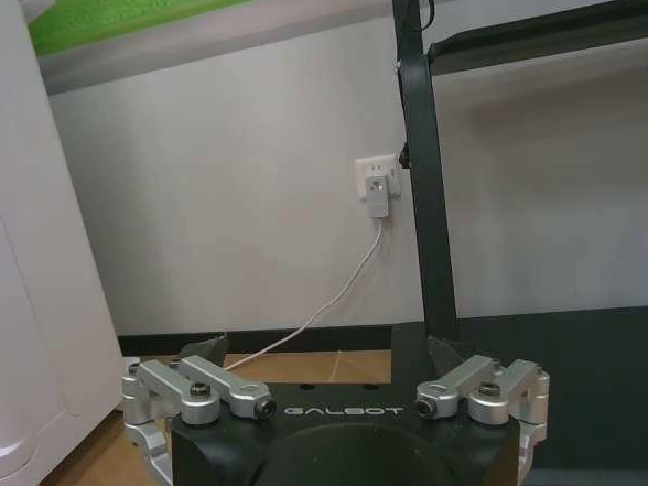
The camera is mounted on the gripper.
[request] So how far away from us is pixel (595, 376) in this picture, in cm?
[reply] 65.8
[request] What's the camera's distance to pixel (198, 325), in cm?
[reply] 109.6
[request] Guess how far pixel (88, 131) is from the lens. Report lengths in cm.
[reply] 100.9
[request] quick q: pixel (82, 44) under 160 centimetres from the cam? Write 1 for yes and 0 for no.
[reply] 1
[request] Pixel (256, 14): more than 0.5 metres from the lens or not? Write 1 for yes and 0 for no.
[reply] 1
